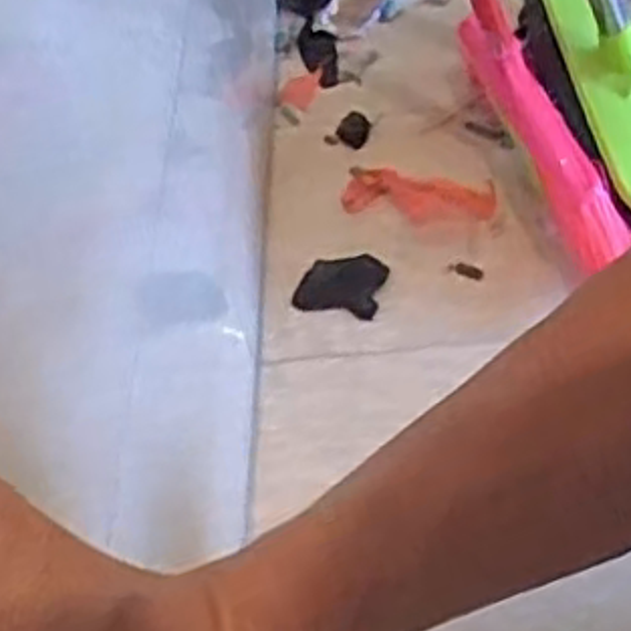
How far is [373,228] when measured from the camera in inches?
40.12

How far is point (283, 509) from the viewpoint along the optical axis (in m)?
0.867

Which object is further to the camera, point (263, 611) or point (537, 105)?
point (537, 105)

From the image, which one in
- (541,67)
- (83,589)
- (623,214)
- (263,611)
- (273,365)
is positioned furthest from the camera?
(541,67)

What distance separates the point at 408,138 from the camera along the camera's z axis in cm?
109.0

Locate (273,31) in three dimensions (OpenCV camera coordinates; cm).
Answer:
(-4.6, -30.9, 126.2)

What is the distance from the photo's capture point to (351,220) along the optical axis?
1.033m

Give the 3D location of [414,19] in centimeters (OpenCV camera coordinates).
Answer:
(10.3, -31.0, 120.7)

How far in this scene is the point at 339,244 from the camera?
1.018 metres

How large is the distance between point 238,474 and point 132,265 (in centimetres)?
20.8

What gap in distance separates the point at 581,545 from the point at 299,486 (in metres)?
0.556

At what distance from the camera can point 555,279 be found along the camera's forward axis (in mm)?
950

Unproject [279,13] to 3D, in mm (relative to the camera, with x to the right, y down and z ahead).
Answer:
(-39, -324, 1241)

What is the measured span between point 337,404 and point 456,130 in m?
0.313

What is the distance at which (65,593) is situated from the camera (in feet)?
0.808

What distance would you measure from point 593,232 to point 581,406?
22.21 inches

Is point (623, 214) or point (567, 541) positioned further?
point (623, 214)

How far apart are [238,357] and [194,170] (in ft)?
0.703

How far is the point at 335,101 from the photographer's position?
1.146 metres

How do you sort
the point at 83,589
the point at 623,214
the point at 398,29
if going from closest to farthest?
the point at 83,589 < the point at 623,214 < the point at 398,29

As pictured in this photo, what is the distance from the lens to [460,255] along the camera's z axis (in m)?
0.986

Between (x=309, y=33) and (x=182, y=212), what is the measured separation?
0.294 m

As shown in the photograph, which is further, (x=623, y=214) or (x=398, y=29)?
(x=398, y=29)
